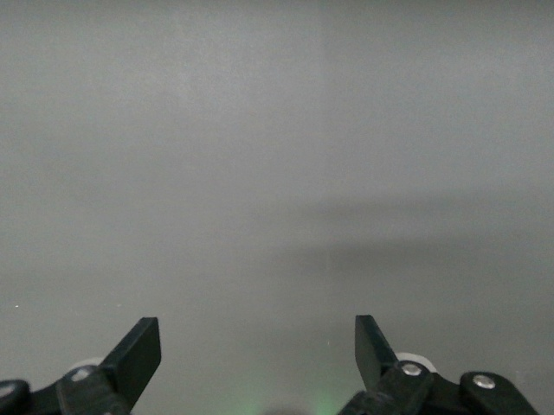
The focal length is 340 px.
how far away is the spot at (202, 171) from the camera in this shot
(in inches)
21.6
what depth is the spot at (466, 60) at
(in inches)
19.7
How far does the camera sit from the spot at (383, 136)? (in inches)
20.8
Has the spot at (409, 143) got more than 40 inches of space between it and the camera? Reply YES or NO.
NO
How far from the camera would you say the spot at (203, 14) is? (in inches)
19.3
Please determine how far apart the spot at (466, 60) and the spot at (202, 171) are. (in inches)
17.4
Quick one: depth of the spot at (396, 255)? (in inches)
22.8
